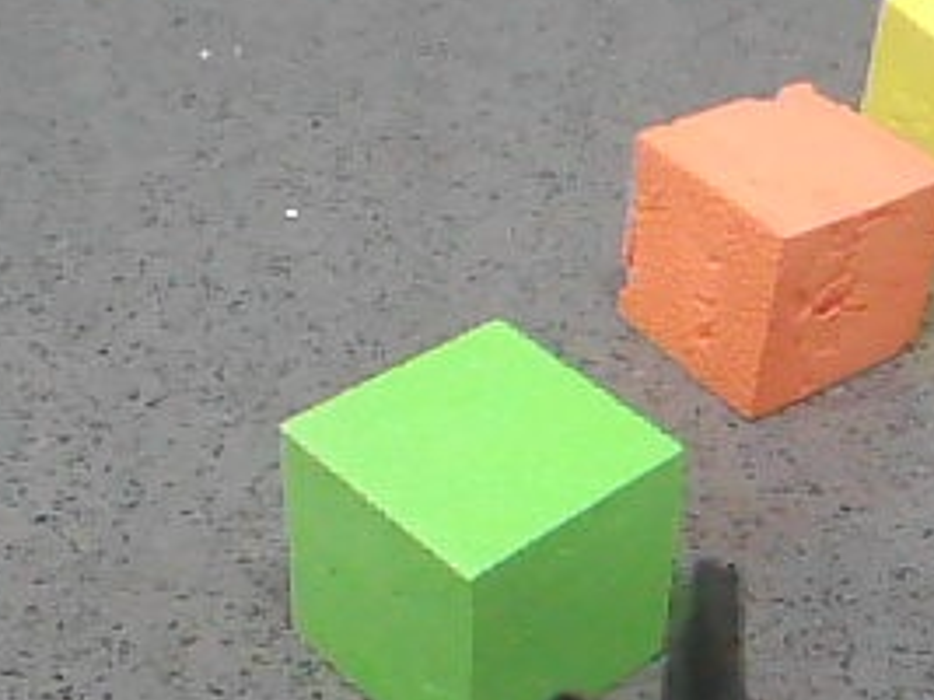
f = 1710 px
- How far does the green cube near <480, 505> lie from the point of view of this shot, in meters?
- 0.337 m.
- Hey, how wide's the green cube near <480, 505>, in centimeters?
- 8.7 cm.
